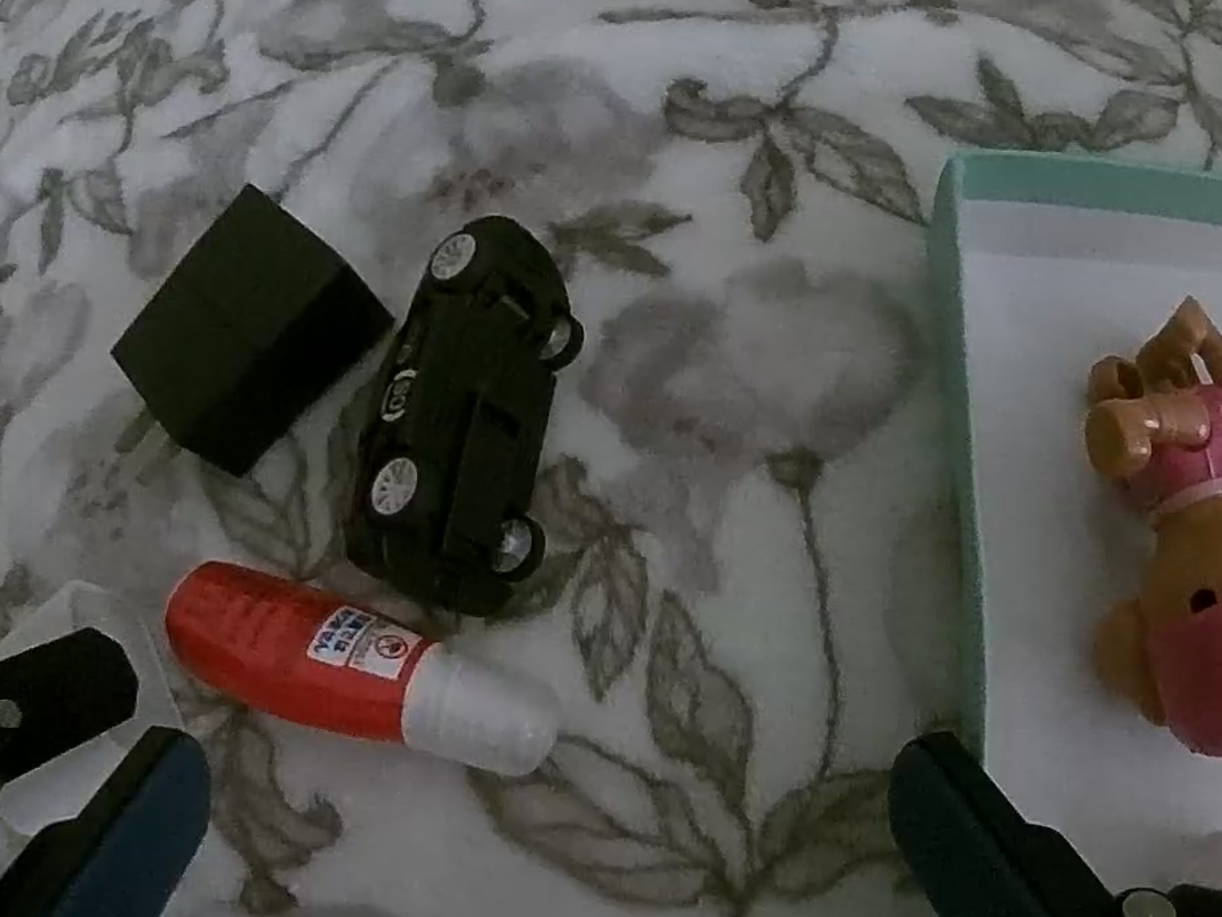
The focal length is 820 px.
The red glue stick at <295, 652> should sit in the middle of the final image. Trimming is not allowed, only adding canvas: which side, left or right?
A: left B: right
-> A
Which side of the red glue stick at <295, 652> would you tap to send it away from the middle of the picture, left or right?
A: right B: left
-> A
